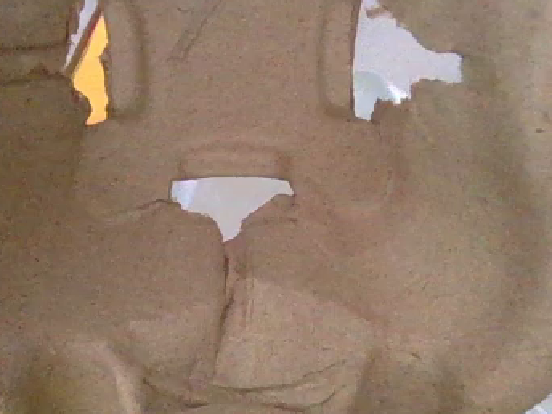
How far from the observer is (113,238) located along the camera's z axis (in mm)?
107

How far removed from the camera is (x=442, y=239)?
9.8 centimetres

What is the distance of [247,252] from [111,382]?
0.098ft

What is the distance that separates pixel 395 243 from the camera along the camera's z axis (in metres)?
0.105

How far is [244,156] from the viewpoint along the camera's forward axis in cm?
11.7

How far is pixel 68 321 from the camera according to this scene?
92 mm

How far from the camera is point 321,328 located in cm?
9.4

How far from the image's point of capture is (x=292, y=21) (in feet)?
0.363

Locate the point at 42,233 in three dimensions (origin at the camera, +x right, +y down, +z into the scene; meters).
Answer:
(-0.038, 0.004, 0.100)

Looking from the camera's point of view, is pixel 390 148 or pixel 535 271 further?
pixel 390 148

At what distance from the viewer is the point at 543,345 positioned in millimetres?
84

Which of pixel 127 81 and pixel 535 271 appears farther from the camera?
pixel 127 81

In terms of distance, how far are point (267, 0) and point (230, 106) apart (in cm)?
1.9

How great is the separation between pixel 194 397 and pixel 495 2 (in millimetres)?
67

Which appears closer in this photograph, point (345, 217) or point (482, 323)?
point (482, 323)

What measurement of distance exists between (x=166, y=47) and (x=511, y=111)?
58 mm

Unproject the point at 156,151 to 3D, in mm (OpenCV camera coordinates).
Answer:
(-22, -10, 115)
